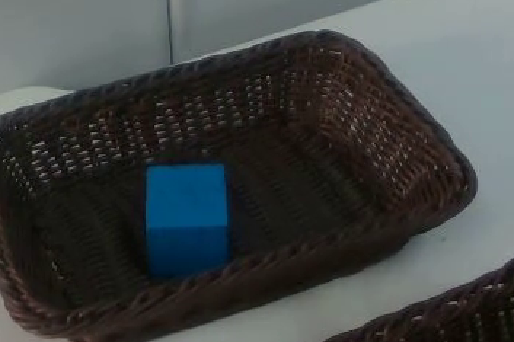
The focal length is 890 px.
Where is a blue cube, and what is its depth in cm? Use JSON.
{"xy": [187, 220], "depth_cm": 52.9}
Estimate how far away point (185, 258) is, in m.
0.548
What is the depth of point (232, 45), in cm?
80.1
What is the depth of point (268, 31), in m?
0.807
